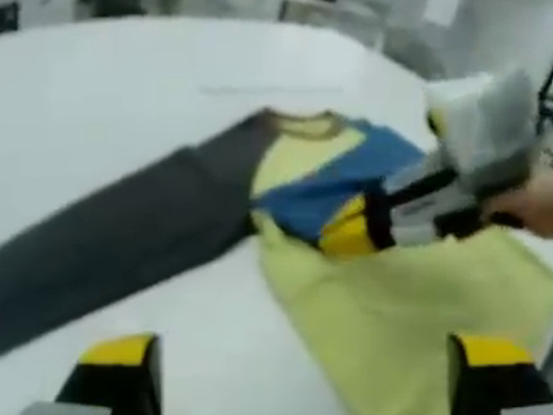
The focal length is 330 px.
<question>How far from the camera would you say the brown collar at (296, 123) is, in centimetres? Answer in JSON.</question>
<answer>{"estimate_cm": 46.3}</answer>
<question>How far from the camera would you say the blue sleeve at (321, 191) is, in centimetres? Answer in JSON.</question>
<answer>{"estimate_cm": 35.0}</answer>
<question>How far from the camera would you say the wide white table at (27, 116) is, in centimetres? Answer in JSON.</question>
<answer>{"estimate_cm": 35.2}</answer>
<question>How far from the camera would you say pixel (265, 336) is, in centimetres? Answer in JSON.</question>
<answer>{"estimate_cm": 22.1}</answer>
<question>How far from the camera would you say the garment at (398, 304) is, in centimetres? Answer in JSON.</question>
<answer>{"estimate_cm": 25.7}</answer>
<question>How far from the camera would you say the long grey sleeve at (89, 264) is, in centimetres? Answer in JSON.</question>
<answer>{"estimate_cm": 22.6}</answer>
